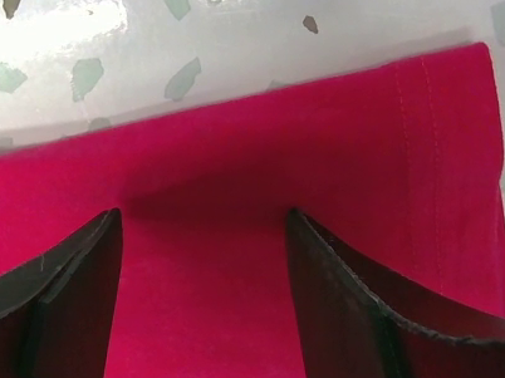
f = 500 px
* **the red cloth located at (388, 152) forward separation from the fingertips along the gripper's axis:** 1 centimetre
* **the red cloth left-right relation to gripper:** right
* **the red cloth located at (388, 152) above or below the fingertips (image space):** above
